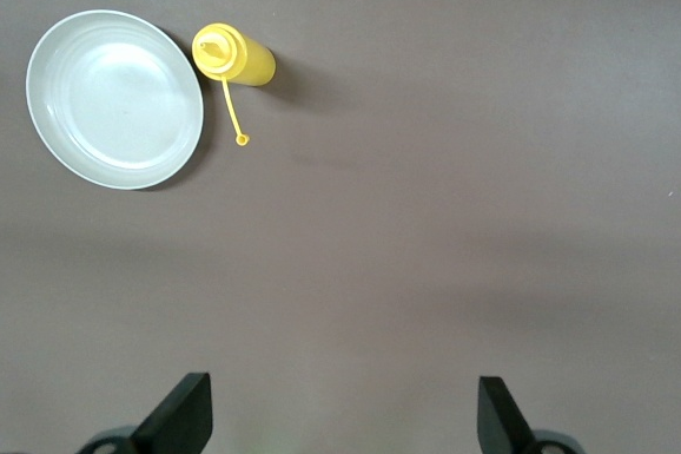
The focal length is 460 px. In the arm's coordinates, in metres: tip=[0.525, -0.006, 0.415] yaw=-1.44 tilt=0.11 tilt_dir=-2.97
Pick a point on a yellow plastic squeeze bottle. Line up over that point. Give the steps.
Yellow plastic squeeze bottle: at (225, 53)
Spot straight below the gripper: (365, 194)
Gap right in the image ≈ -0.116 m
Gap up in the image ≈ 0.149 m
Image right, in the arm's axes = (cos(yaw), sin(yaw)) = (cos(-1.44), sin(-1.44)) = (0.130, -0.991)
Image up, in the arm's axes = (-sin(yaw), cos(yaw)) = (0.991, 0.130)
Move = gap right × image right + gap up × image up = -0.116 × (0.130, -0.991) + 0.149 × (0.991, 0.130) = (0.133, 0.134) m
New position = tip + move = (0.525, -0.006) + (0.133, 0.134) = (0.658, 0.128) m
Length of the move = √(0.133² + 0.134²) = 0.189 m
Lined up before moving (within 0.02 m)? 0.189 ≥ 0.02, so no
